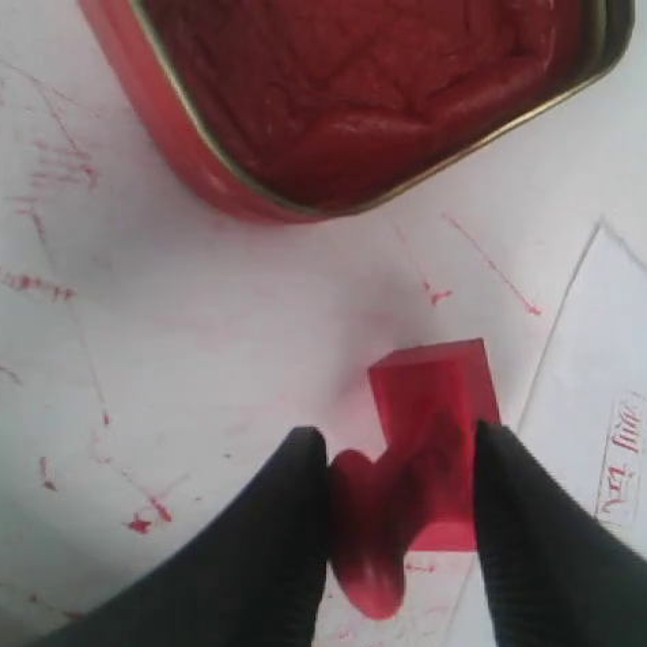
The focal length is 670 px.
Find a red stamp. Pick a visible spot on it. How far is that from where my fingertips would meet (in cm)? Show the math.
Where the fingertips would meet: at (399, 474), depth ≈ 12.0 cm
Red stamp: at (627, 434), depth ≈ 20.4 cm
Forward = object depth - fingertip depth = 20.4 - 12.0 = 8.4 cm
Right of the fingertips ≈ 7.0 cm
Down from the fingertips ≈ 1.0 cm
Total distance = √(forward² + right² + down²) = √(8.4² + 7.0² + 1.0²) = 11.0 cm
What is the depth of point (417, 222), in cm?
16.3
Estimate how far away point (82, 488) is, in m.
0.116
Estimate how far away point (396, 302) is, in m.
0.158
